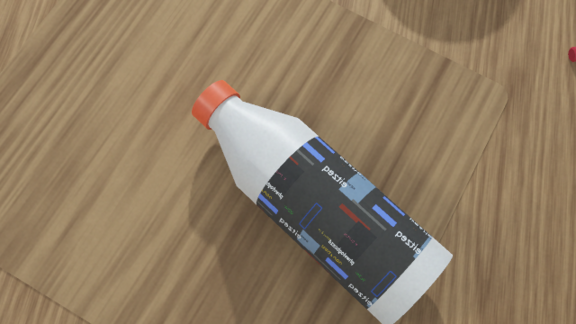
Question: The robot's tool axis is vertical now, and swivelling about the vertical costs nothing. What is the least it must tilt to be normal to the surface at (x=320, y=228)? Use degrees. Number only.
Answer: 37

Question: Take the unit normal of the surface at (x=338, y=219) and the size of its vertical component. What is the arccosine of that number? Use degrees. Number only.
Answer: 15

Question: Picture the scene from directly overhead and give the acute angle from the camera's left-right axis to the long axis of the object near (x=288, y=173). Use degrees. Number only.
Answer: 44

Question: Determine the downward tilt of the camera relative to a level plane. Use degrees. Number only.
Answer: 71

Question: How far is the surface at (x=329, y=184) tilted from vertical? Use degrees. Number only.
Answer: 82

